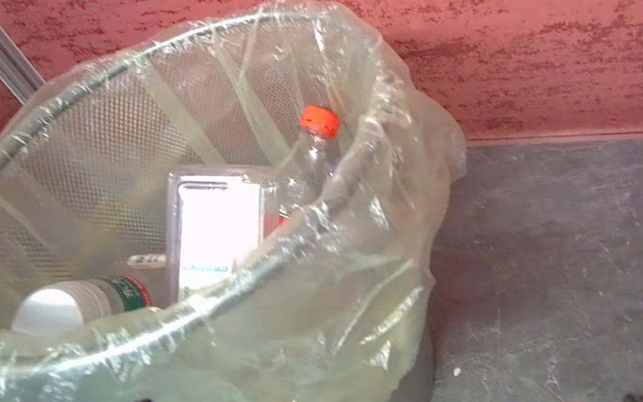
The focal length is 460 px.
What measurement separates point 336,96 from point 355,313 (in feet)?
0.58

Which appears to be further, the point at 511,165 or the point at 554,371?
the point at 511,165

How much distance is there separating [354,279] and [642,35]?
45.0 centimetres

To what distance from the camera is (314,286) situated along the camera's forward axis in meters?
0.19

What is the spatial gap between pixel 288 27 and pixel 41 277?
0.22 metres

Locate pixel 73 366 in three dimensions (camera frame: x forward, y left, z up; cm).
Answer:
(18.4, 8.7, -5.4)

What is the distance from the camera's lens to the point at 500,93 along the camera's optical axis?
545 millimetres

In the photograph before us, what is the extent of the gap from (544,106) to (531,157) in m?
0.06

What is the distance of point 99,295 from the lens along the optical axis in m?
0.26

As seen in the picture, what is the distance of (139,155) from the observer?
39.0cm

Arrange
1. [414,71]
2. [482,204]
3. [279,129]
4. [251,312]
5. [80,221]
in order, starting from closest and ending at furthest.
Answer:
[251,312] < [80,221] < [279,129] < [482,204] < [414,71]

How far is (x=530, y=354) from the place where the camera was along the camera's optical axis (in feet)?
1.31

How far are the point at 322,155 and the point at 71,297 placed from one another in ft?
0.59

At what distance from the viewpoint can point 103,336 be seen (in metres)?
0.18

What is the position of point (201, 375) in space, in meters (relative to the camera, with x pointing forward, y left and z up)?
(0.187, 0.043, -0.060)

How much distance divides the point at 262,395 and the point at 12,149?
0.24 m

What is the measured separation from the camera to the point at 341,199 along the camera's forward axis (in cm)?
18.9

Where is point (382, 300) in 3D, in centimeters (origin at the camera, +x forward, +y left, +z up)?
(20.1, -2.7, -3.9)

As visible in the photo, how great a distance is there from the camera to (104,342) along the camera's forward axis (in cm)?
18.3

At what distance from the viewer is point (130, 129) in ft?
1.25

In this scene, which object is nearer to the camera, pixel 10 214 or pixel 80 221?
pixel 10 214

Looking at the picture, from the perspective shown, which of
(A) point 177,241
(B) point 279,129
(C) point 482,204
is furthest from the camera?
(C) point 482,204

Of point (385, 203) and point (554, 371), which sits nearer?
point (385, 203)
